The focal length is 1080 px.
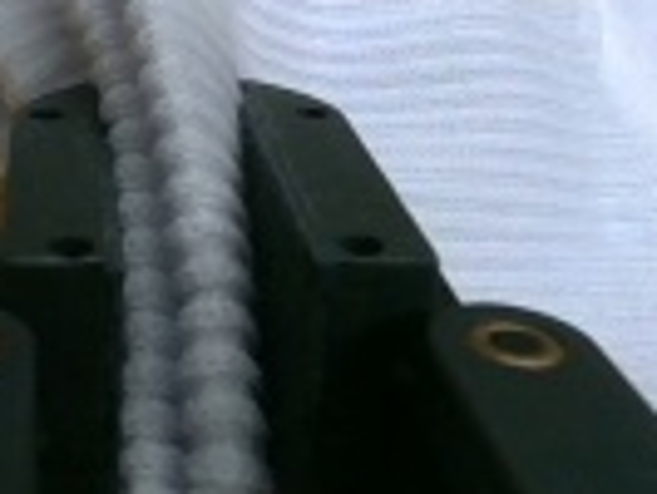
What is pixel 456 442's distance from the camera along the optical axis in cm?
7.2

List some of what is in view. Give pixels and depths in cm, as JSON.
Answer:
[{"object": "ribbed cuff", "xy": [180, 239], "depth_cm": 9.4}]

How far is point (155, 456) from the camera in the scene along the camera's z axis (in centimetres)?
9.0

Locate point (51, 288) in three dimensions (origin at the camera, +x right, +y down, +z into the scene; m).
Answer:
(-0.020, 0.003, 0.077)

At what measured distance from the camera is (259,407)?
0.303 ft

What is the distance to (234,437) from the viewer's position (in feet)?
0.295

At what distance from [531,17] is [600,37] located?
18 mm

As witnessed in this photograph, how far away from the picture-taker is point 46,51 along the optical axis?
0.138 meters

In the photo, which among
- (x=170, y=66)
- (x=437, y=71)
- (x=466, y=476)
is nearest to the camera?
(x=466, y=476)

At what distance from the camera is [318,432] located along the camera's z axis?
0.278 ft

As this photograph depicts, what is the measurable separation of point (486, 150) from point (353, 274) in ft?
0.364

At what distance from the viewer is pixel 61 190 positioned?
0.283 feet

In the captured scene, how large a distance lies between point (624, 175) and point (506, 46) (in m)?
0.030

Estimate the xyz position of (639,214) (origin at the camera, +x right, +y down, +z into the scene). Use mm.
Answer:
(51, -6, 200)

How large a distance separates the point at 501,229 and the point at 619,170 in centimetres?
2.9

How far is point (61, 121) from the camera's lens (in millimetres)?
103

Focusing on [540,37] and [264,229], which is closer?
[264,229]

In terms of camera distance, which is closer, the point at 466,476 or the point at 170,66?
the point at 466,476
